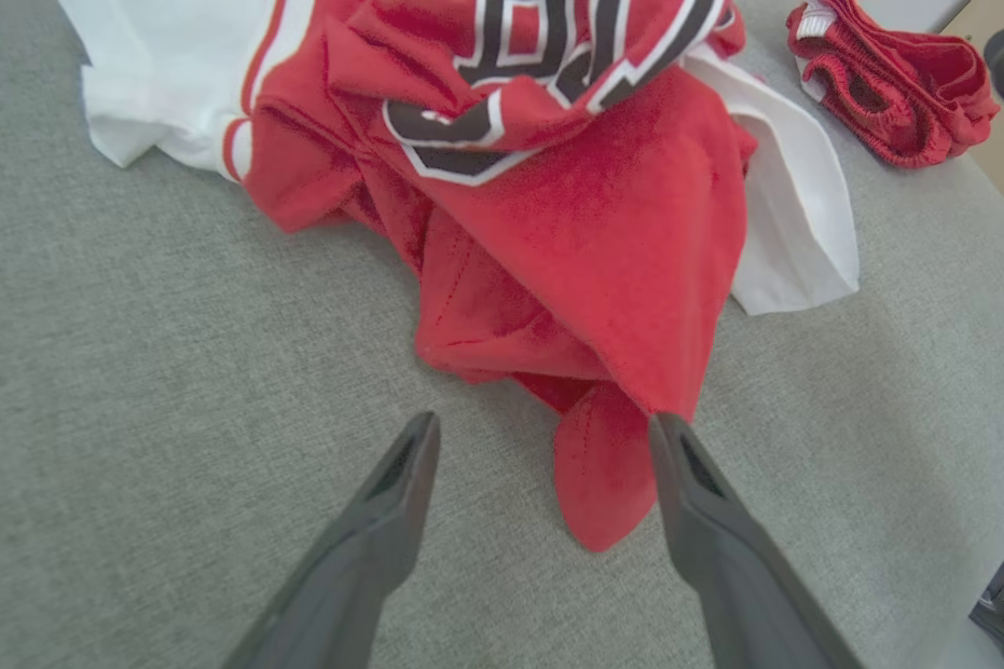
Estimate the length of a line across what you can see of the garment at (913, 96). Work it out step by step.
Physical size ~ 13.2 cm
Opposite edges: (793, 53), (989, 124)
Size in the image = sqrt((989 - 793)**2 + (124 - 53)**2) = 208 px
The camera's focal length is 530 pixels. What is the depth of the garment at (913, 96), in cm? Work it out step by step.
Depth = focal length * physical size / size in the image = 530 * 13.2 / 208 = 33.6 cm
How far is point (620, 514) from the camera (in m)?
0.15
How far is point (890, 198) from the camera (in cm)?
31.4
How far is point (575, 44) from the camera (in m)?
0.11
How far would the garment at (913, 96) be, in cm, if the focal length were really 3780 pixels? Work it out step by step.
Depth = focal length * physical size / size in the image = 3780 * 13.2 / 208 = 239.9 cm
